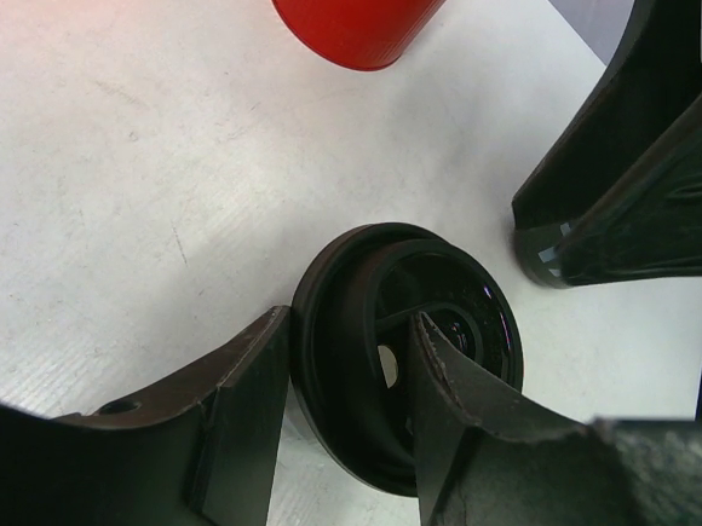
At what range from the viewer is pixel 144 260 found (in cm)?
21.6

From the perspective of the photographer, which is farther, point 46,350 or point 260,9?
point 260,9

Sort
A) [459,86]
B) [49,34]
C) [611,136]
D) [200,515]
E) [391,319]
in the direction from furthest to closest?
[459,86] > [49,34] > [611,136] > [391,319] > [200,515]

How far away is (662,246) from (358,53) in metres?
0.221

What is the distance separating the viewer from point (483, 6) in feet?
1.269

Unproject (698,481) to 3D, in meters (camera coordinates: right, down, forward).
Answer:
(0.022, 0.014, 0.029)

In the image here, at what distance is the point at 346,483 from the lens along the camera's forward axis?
229 mm

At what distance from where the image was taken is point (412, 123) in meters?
0.314

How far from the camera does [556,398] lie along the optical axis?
12.13 inches

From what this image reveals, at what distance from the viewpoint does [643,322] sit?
0.377 meters

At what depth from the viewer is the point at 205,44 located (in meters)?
0.260

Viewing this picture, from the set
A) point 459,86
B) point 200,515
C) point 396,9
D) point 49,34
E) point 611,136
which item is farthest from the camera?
point 459,86

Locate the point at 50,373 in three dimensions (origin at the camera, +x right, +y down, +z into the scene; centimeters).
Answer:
(-11.8, 4.3, 18.8)

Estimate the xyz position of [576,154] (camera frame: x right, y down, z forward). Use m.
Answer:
(0.088, -0.042, 0.182)

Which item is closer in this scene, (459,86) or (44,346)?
(44,346)

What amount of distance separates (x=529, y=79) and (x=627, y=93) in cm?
24.0

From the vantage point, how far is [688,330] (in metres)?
0.406

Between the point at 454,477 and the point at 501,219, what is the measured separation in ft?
0.934

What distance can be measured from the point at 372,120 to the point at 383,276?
0.606 ft

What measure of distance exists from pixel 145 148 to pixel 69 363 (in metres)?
0.104

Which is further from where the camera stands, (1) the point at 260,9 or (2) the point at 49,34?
(1) the point at 260,9

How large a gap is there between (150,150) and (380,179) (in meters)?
0.129

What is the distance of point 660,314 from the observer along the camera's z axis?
391 mm
